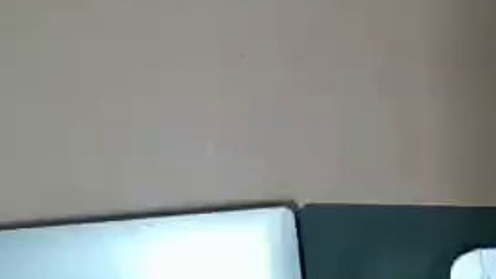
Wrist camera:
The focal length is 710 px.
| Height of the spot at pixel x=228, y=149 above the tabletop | 0.0 cm. |
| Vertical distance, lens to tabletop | 56.6 cm. |
